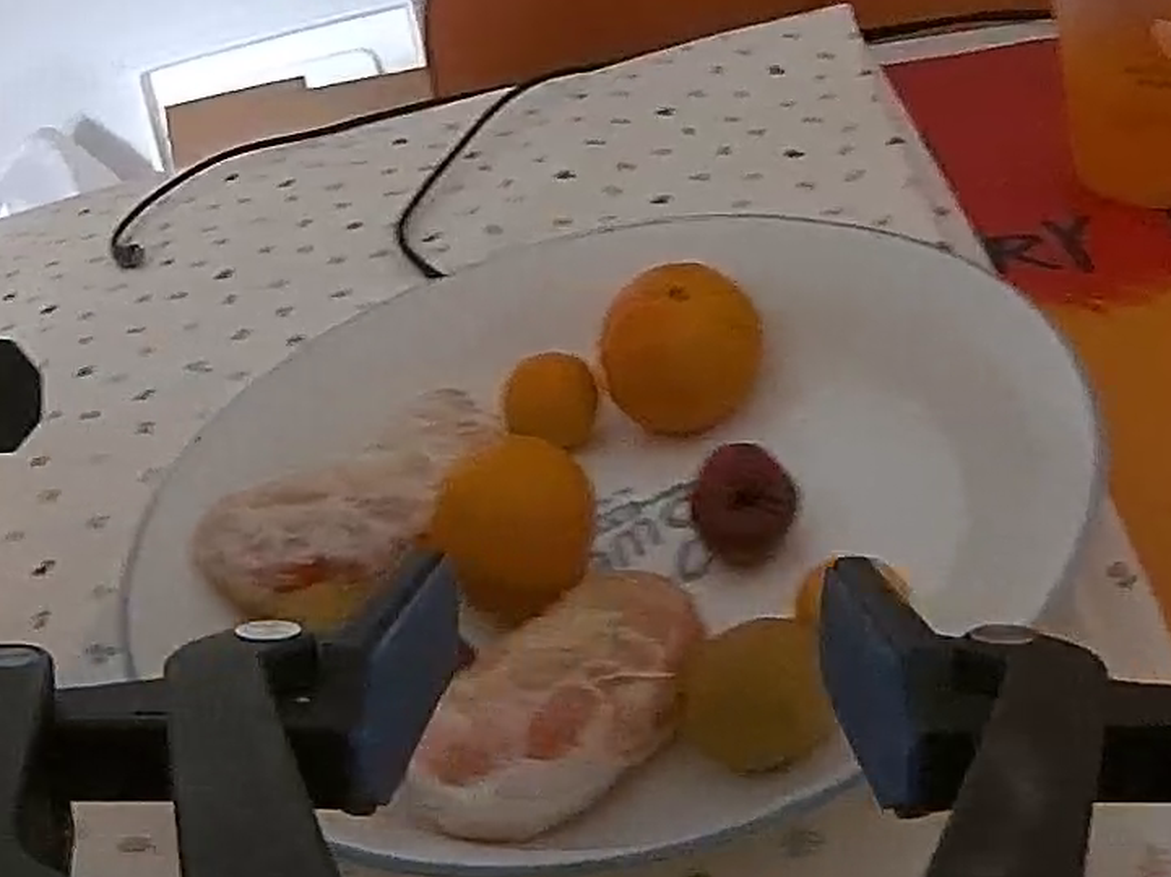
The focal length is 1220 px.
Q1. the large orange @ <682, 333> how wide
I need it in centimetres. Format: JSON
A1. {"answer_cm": 4}

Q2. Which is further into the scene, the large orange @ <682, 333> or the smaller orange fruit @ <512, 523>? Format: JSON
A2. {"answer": "large orange"}

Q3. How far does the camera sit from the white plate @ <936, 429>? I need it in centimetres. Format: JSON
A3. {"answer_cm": 25}

